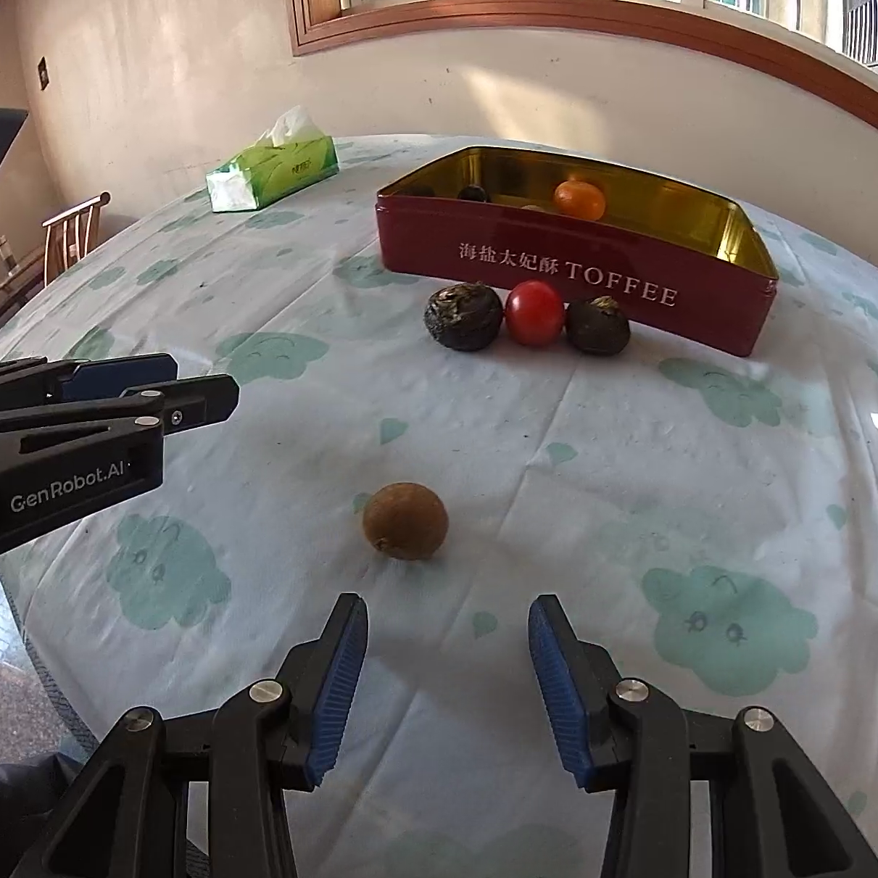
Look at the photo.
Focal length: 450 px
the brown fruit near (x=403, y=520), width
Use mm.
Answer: 25 millimetres
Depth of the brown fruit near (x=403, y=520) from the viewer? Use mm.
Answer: 127 millimetres
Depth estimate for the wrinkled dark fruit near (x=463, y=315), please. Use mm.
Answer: 189 millimetres
